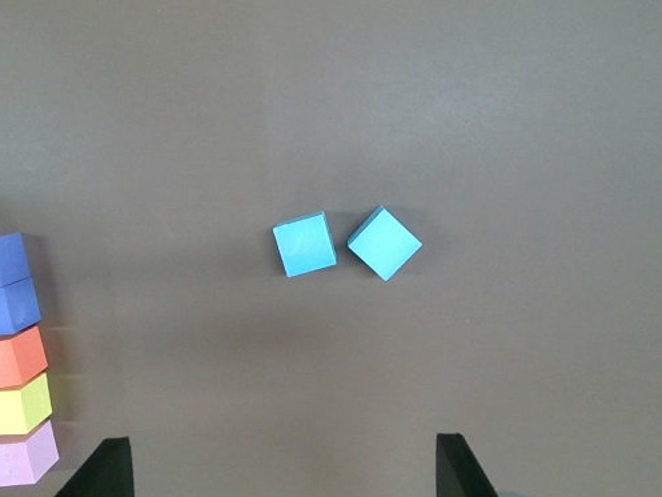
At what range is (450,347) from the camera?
0.67 m

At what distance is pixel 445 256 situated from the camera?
0.65m

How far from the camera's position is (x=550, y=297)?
2.132 ft

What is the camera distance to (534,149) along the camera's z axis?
24.44 inches

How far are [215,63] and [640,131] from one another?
0.51 m

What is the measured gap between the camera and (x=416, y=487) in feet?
2.30

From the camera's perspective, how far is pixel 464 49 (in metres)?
0.60

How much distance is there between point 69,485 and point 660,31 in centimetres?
71.1

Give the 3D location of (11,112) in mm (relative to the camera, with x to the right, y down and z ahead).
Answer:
(-402, -171, 636)

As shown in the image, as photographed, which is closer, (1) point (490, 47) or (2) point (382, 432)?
(1) point (490, 47)

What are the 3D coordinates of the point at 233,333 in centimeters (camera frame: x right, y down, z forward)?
(-12.8, 11.2, 67.4)

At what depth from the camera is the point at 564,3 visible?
592mm

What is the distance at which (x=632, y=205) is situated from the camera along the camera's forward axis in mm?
627

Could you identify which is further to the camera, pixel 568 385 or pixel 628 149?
pixel 568 385

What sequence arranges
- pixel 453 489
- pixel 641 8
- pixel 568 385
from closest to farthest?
pixel 453 489 < pixel 641 8 < pixel 568 385

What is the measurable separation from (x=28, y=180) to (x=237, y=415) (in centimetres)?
41.1

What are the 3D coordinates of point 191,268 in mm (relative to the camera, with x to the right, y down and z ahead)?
(-181, 26, 661)

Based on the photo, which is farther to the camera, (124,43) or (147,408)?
(147,408)

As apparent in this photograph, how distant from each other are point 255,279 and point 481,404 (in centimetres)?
33.9

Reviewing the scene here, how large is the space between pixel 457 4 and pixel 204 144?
340 millimetres

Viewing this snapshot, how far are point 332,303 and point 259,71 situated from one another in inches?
11.76

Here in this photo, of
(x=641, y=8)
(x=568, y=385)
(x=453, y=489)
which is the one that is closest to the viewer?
(x=453, y=489)

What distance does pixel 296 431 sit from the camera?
2.273ft
